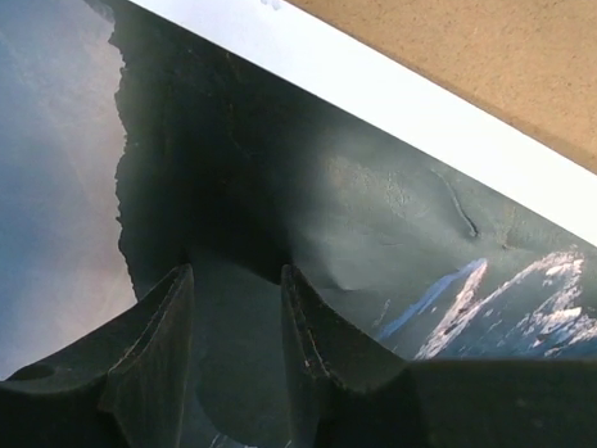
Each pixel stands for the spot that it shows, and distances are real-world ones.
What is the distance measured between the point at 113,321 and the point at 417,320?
0.102 metres

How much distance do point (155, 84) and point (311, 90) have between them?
38 mm

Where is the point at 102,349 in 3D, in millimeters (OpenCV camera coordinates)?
(-33, 21, 83)

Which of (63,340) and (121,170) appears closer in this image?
(121,170)

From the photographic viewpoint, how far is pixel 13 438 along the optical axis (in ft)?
0.153

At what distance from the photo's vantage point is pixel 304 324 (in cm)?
9.9

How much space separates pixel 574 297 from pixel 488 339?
30 mm

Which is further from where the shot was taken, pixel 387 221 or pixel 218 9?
pixel 387 221

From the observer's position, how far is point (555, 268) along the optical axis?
163 mm

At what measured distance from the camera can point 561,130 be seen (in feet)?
0.468

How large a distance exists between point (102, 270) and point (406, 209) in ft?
0.293

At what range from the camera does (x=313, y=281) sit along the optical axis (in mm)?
153

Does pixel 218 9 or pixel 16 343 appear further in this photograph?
pixel 16 343

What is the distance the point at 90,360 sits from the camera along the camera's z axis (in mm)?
78

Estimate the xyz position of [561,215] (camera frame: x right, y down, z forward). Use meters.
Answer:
(0.078, -0.003, 0.154)

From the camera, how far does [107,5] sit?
0.108 m

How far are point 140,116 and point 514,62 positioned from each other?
0.315 ft

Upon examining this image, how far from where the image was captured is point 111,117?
121 millimetres

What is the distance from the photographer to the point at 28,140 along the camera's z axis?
0.397ft

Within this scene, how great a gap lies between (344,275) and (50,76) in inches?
3.80

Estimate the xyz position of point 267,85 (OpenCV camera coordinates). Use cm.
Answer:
(-0.8, -3.4, 12.2)
